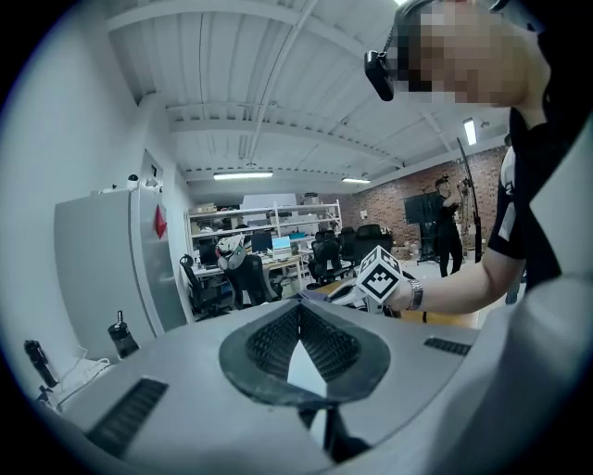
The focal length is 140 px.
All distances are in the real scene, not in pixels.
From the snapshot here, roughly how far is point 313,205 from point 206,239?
9.473ft

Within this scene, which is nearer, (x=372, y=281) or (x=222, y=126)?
(x=372, y=281)

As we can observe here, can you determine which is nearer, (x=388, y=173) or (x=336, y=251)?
(x=336, y=251)

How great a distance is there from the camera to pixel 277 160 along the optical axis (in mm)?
3021

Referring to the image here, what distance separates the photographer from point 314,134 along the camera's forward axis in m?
2.131

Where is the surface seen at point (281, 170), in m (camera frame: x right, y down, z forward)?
(-0.430, -1.665, 3.536)

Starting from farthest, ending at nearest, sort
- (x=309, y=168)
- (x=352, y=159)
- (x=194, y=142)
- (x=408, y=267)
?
1. (x=309, y=168)
2. (x=352, y=159)
3. (x=408, y=267)
4. (x=194, y=142)

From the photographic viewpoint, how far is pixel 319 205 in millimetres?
3727

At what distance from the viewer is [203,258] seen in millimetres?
2425

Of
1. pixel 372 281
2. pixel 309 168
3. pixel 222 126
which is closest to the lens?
pixel 372 281

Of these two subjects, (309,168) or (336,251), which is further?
(309,168)

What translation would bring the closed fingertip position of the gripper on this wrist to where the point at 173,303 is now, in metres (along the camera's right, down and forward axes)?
(-0.750, 0.375, 0.514)

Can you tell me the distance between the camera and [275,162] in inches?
124.00

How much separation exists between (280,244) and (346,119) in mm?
2524

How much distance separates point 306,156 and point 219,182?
2.246 meters

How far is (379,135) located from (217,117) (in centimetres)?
290.5

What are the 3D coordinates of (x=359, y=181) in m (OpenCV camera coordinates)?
(1.903, -1.585, 3.980)

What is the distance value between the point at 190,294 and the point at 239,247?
5.116 feet

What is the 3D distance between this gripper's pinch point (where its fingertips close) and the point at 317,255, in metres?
2.450

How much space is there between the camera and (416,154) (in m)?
2.852

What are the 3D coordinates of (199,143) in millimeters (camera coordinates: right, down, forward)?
(-1665, -1525, 1861)

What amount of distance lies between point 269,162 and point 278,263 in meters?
2.358

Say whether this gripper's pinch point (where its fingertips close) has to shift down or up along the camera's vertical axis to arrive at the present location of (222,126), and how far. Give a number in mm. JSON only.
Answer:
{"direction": "up", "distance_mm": 1507}

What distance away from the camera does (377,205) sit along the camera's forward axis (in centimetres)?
448.6

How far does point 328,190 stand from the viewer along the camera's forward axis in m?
4.460

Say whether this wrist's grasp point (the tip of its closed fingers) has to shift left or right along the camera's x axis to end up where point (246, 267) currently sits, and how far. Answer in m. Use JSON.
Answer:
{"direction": "left", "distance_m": 0.534}

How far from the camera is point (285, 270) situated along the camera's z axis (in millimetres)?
3203
